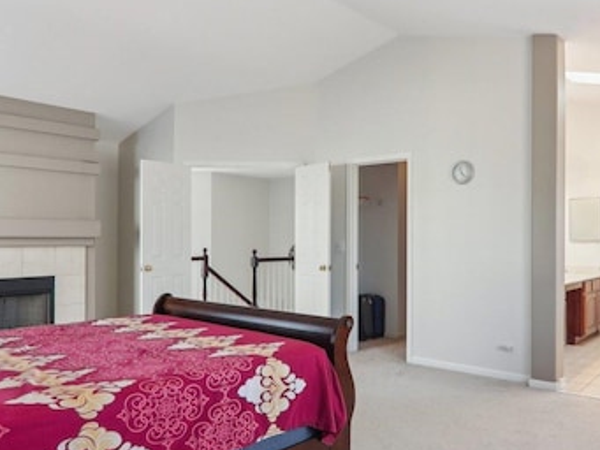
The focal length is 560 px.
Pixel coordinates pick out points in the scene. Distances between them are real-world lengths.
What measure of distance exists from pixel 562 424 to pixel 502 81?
2.77 metres

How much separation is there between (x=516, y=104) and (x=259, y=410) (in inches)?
140

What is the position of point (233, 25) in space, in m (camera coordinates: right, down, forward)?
(-0.55, -1.70, 4.91)

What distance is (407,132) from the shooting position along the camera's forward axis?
5.27 metres

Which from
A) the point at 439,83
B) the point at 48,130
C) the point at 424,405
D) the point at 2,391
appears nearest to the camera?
the point at 2,391

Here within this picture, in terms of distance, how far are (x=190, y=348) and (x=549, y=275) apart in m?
3.07

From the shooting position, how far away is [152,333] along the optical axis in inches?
110

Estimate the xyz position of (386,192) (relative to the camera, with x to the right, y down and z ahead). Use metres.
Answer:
(1.06, -0.39, 6.69)

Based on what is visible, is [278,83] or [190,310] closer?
[190,310]

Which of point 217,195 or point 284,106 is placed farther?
point 217,195

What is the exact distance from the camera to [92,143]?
631 cm

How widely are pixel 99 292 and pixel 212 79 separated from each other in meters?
2.83

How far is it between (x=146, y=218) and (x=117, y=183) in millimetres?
1436

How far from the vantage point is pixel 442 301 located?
497 centimetres

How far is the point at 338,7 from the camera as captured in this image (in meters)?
4.74

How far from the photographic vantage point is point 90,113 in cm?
624

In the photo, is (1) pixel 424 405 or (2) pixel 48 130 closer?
(1) pixel 424 405

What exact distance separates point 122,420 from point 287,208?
7.31 m

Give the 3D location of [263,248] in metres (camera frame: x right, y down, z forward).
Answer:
(-0.57, 0.39, 9.13)

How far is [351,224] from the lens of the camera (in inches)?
233

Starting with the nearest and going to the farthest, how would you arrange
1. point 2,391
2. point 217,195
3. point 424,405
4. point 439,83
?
1. point 2,391
2. point 424,405
3. point 439,83
4. point 217,195

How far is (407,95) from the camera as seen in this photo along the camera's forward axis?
5.28m

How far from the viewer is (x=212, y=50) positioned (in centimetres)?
529
